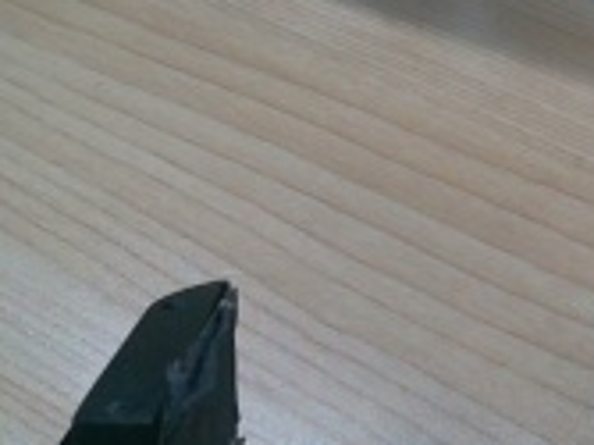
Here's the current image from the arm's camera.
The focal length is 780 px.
So how far away from us is the spot at (222, 133) in this picture in cm? 19.5 centimeters.
Can you tell how far the spot at (279, 315) is from the camera in cm? 15.7 centimeters.
I'm wondering how far the spot at (222, 133) is from the spot at (521, 115). (in cm) 7.3 centimeters.
